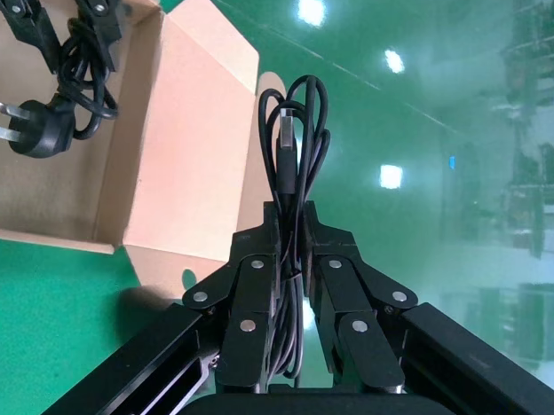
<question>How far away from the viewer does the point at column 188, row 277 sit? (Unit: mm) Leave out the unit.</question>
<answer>415</answer>
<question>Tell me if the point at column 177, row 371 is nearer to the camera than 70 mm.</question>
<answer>No</answer>
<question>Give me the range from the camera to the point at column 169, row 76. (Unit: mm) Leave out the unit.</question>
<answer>361</answer>
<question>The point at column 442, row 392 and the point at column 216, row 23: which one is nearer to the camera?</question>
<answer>point at column 442, row 392</answer>
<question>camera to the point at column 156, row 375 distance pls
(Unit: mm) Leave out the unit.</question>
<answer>85</answer>
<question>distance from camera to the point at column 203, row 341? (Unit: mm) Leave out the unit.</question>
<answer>97</answer>
